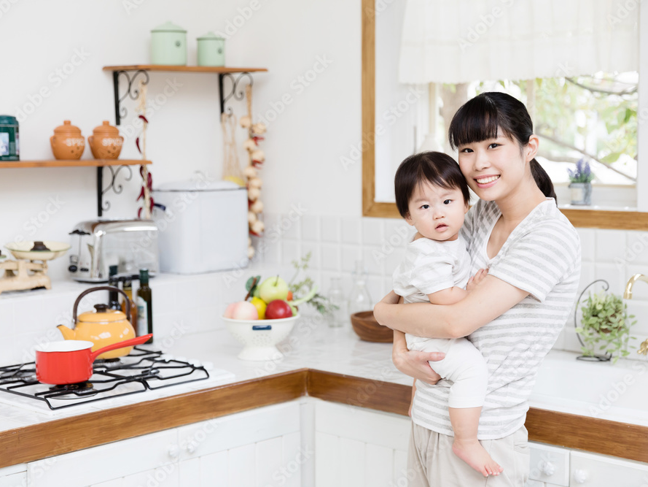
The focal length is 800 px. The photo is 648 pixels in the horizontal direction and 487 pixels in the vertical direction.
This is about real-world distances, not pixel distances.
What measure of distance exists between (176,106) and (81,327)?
1.19 meters

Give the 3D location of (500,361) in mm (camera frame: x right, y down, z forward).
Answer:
(360, 241, 1627)

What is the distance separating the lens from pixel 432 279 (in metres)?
1.61

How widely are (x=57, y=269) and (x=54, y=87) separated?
63 centimetres

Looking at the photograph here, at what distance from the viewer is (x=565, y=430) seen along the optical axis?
1843 mm

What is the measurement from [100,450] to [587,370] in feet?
4.44

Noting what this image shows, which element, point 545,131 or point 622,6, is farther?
point 545,131

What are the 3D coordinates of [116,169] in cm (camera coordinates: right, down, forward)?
(-76, -27, 294)

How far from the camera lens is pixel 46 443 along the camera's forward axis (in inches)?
70.4

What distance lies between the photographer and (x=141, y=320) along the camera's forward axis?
267 cm

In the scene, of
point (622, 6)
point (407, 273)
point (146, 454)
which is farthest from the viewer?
point (622, 6)

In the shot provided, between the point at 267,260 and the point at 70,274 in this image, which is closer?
the point at 70,274

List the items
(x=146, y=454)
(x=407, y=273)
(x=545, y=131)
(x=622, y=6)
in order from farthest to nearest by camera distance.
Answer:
(x=545, y=131) → (x=622, y=6) → (x=146, y=454) → (x=407, y=273)

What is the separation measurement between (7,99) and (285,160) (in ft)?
3.52

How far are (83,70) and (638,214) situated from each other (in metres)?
1.91

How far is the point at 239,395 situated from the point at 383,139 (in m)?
1.20

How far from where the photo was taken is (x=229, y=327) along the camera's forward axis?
2440mm

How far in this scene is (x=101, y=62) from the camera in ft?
9.45

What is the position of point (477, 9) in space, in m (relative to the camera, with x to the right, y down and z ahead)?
(0.53, -0.80, 2.73)

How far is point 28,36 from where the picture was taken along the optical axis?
2666 mm

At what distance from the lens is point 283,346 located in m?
2.66

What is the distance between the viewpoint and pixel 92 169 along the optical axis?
2885 millimetres

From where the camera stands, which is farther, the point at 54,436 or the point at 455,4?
the point at 455,4
